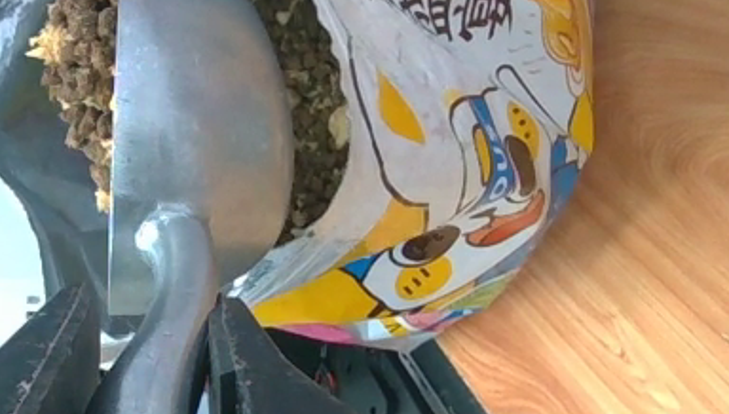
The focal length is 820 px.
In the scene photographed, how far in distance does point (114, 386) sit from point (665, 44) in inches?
13.97

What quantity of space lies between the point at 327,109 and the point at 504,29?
0.13 m

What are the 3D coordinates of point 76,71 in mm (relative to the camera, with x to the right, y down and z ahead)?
(-76, -36, 207)

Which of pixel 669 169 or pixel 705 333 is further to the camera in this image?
pixel 669 169

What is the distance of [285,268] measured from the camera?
0.21 metres

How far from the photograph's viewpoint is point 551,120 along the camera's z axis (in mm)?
349

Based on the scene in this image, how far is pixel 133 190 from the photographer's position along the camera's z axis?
6.03 inches

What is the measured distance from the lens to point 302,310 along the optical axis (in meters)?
0.31

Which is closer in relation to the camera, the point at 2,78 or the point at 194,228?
the point at 194,228

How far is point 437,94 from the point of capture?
252 mm

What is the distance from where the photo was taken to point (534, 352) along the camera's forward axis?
0.44 metres

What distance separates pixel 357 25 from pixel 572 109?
0.15m

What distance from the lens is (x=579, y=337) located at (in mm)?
419

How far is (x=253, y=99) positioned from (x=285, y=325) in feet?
0.54

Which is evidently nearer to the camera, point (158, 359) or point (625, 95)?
point (158, 359)

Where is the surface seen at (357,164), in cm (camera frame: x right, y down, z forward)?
(-0.3, -1.1, 21.0)

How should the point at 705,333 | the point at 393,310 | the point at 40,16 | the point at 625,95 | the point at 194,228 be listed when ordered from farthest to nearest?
the point at 625,95 → the point at 705,333 → the point at 393,310 → the point at 40,16 → the point at 194,228

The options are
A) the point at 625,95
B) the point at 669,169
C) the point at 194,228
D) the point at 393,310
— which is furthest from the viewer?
the point at 625,95

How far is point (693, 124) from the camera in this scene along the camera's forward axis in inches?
15.26

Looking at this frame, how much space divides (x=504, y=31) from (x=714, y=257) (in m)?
0.13

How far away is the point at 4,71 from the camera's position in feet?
0.96

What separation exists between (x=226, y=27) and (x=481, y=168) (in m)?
0.12

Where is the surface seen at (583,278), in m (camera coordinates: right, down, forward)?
(0.102, 0.034, 0.424)
